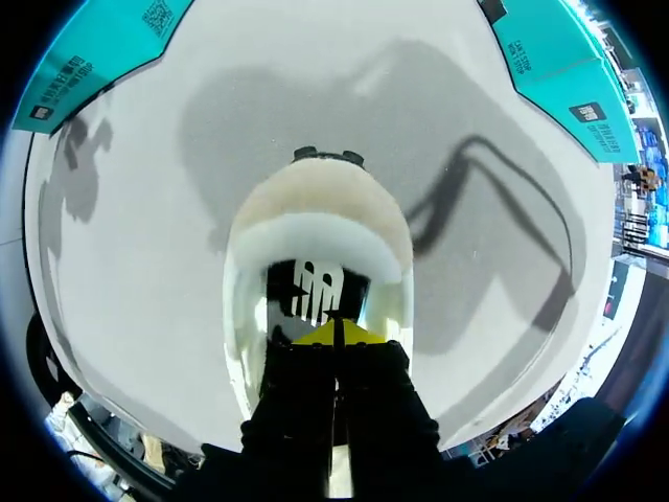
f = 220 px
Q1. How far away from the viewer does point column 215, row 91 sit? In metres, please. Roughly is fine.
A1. 0.13 metres

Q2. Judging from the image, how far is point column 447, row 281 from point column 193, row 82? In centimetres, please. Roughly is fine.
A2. 29 centimetres

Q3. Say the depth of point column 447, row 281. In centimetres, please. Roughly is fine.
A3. 18 centimetres

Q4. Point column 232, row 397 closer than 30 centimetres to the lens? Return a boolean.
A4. true

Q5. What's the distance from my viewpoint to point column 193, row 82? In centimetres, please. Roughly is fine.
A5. 13 centimetres

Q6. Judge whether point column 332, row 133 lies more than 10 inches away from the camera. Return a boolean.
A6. false

